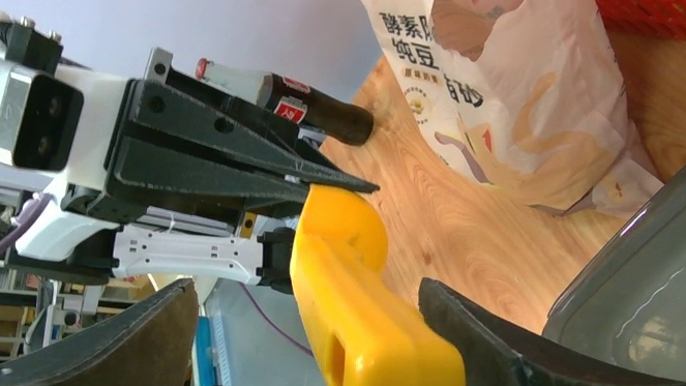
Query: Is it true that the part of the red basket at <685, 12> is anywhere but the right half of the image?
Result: no
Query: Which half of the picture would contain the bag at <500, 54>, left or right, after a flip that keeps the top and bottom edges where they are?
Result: left
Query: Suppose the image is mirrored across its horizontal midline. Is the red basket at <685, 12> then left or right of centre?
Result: right
